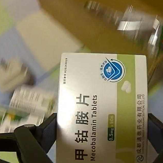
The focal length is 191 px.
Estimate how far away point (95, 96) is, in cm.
13.7
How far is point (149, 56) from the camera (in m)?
0.242
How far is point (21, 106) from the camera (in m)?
0.309
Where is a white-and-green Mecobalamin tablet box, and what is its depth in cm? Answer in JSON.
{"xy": [102, 107], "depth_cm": 13.5}
